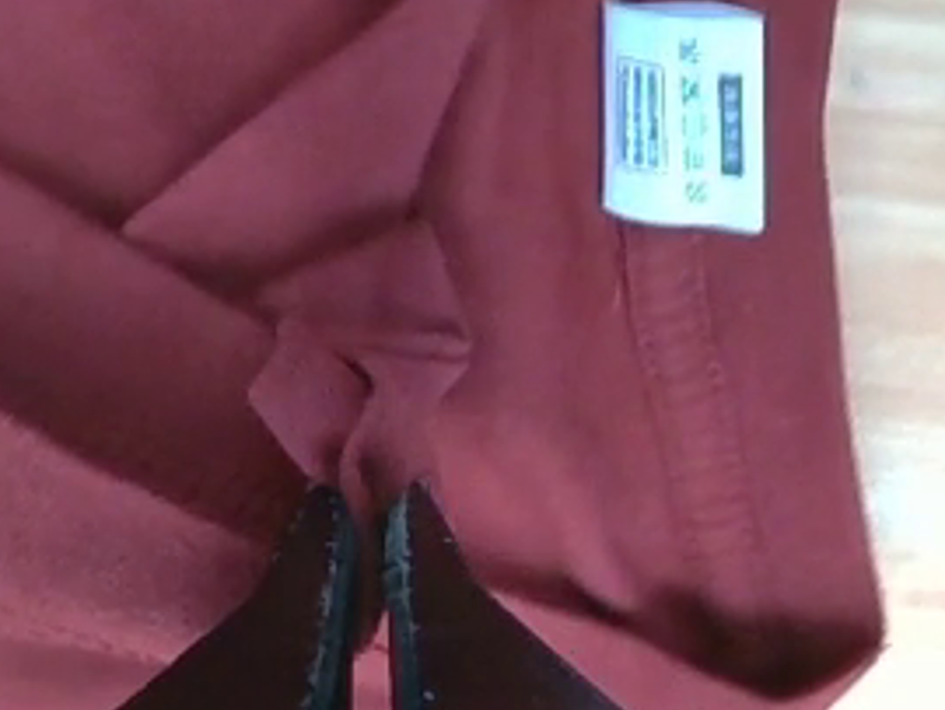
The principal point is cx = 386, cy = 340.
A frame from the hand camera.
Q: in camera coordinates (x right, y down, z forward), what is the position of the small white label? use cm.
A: (3.6, -2.7, 16.2)
